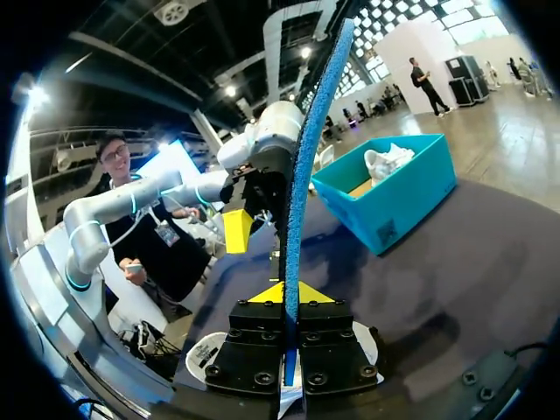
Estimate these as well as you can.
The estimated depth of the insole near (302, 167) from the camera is 68 millimetres.
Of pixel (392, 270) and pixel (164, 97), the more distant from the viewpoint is pixel (164, 97).
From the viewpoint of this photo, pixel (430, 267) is 244 millimetres away.
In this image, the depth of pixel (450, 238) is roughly 253 millimetres.
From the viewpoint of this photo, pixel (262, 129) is 307 millimetres away.
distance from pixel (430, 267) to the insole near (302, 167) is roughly 313 millimetres
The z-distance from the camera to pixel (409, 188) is 311 millimetres.
